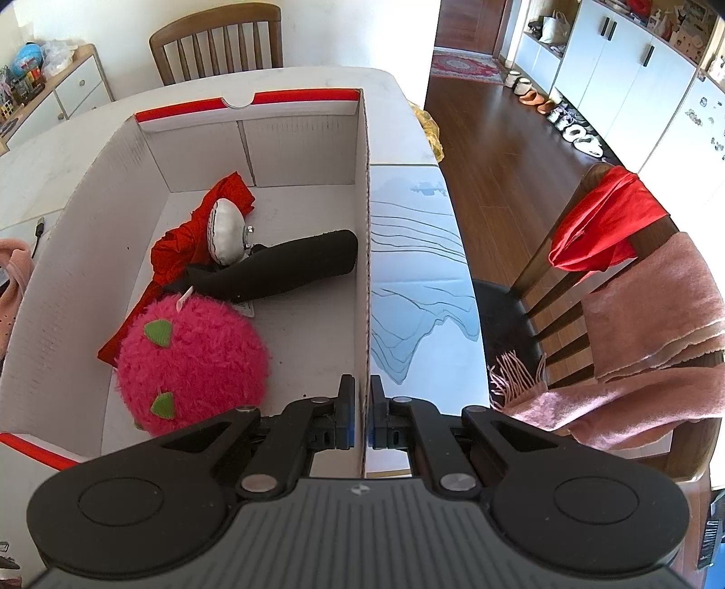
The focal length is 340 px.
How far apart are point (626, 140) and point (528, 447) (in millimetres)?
2058

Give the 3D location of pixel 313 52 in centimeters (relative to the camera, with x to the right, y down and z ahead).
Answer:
(-16.6, -88.9, 96.5)

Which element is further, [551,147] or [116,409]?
[551,147]

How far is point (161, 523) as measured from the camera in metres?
0.039

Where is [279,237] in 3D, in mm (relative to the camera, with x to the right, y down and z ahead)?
(-69, -54, 281)

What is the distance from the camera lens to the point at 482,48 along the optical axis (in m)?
2.170

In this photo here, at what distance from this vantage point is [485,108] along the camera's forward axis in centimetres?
174.9

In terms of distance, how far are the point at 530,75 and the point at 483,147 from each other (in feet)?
4.159

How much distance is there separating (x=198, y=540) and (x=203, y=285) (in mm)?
191

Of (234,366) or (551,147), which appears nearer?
(234,366)

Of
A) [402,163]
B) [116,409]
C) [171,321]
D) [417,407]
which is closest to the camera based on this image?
[417,407]

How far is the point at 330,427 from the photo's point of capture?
3.48 inches

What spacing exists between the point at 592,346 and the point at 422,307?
334 mm

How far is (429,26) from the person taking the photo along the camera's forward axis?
891 millimetres

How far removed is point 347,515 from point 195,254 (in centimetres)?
22.8

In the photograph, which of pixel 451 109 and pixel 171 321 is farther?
pixel 451 109

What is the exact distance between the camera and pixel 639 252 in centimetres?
33.5

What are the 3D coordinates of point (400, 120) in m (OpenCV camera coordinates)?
(0.051, -0.224, 0.378)

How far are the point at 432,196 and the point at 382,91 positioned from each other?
0.226m

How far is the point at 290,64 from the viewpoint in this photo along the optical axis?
99.5 centimetres

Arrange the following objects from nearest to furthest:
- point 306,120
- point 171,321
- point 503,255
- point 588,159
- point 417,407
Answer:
point 417,407 → point 171,321 → point 306,120 → point 503,255 → point 588,159

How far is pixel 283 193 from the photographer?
0.305m

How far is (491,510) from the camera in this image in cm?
4.6
